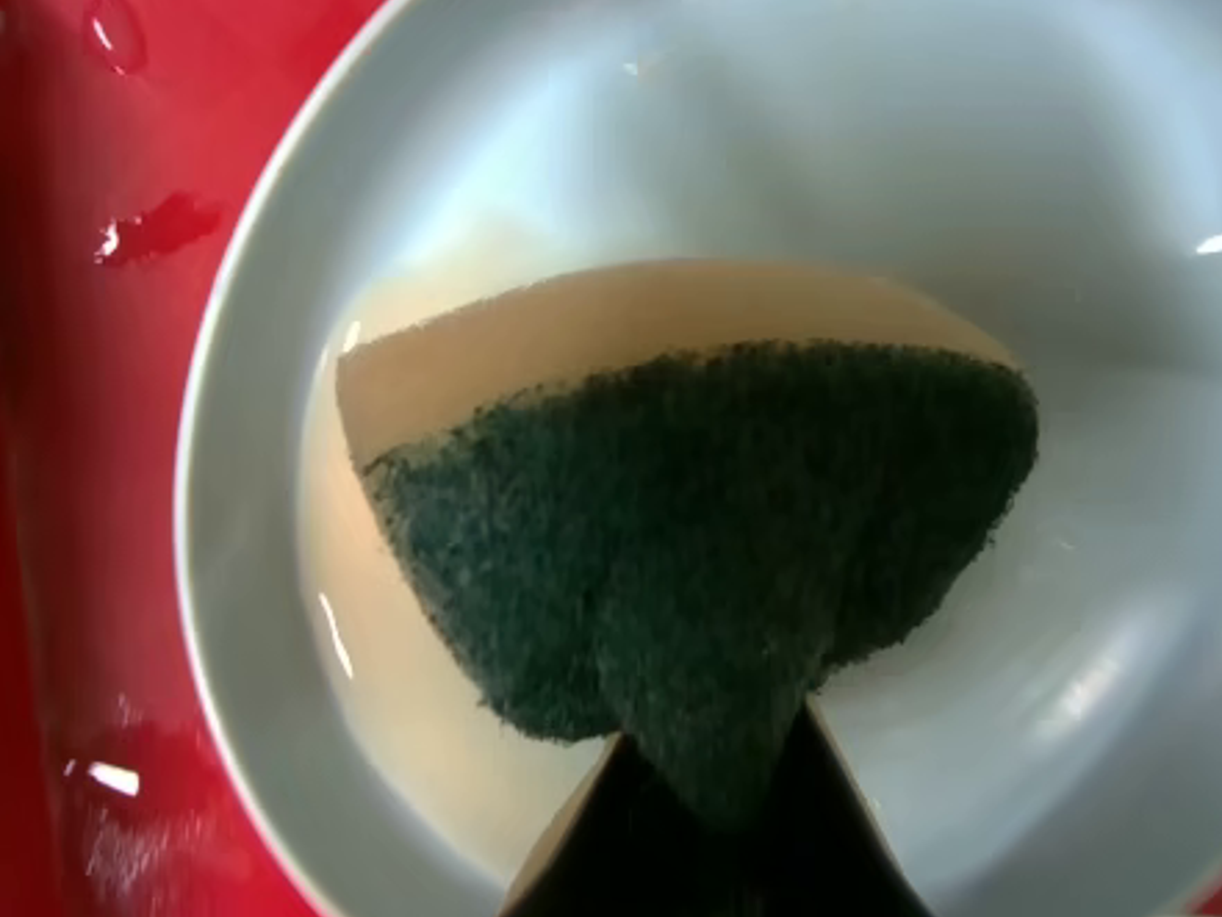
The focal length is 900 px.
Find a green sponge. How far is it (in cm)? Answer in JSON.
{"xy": [691, 522], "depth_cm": 6.9}
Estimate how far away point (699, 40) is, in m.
0.124
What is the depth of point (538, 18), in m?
0.116
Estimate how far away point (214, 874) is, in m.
0.132
